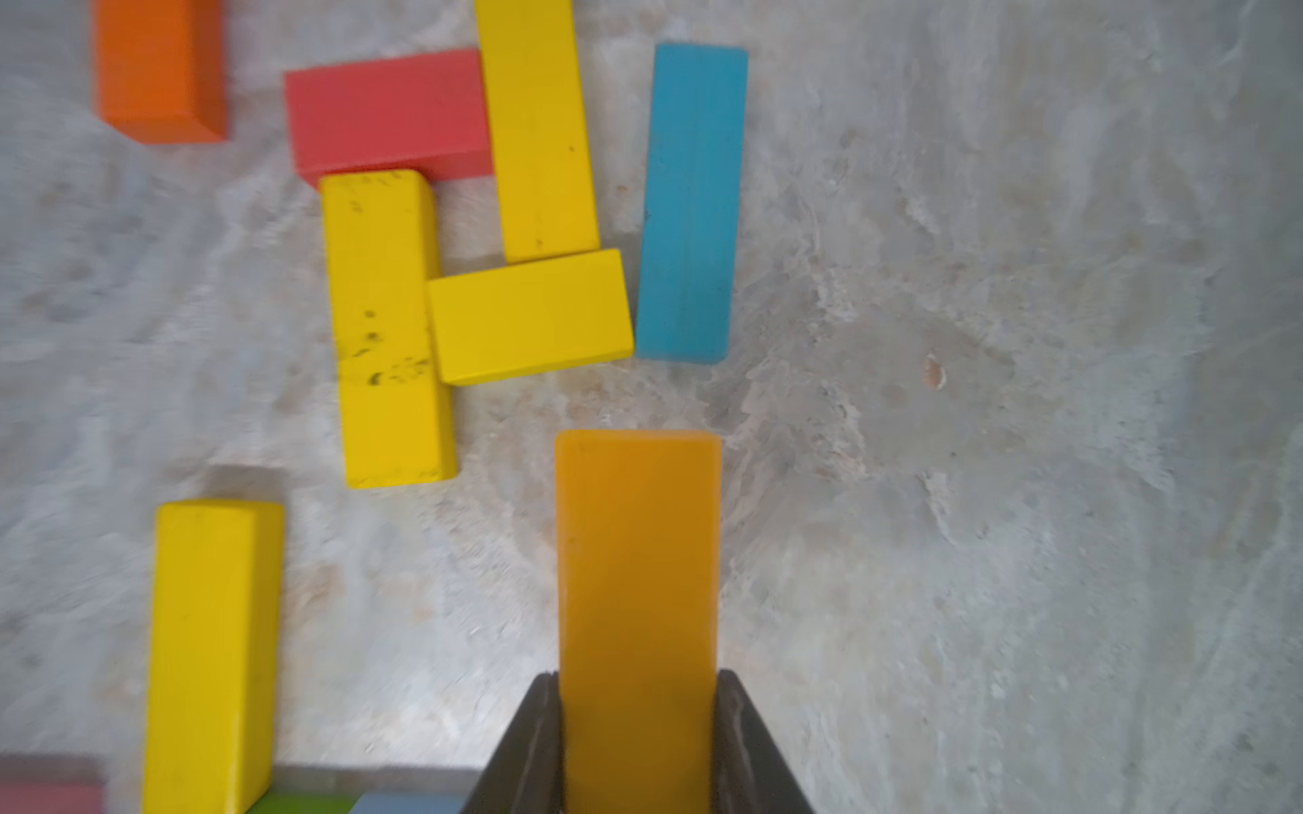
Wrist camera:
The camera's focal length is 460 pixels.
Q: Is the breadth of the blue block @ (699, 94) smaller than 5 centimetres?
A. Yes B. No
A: A
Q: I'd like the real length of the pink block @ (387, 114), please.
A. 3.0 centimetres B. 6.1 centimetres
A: B
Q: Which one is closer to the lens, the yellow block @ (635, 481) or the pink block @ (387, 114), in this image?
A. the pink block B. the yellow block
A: B
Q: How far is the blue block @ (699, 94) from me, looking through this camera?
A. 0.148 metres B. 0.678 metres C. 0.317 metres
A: A
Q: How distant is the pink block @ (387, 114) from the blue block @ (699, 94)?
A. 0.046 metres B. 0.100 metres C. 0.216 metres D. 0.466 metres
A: B
